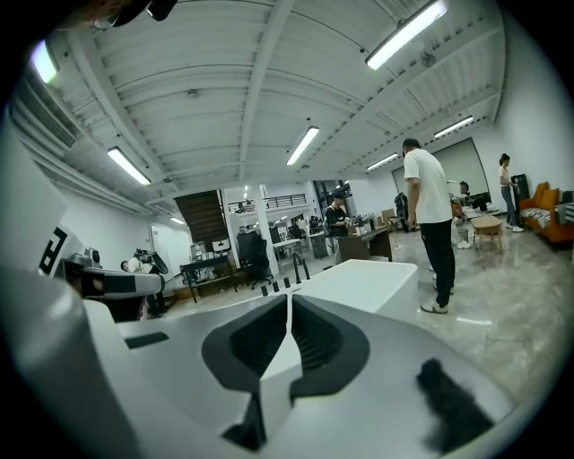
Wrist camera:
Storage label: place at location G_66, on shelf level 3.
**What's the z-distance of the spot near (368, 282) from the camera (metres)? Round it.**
0.9

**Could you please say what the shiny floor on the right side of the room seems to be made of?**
It seems to be made of polished stone or tile.

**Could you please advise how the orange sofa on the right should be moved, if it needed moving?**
It is bulky, so it should be moved slowly with help from another person or suitable equipment.

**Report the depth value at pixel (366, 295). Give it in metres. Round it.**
0.7

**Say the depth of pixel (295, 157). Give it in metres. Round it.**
2.8

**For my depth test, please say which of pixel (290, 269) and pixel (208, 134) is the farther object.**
pixel (290, 269)

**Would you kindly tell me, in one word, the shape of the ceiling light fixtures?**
Rectangular

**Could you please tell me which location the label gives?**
Location G_66

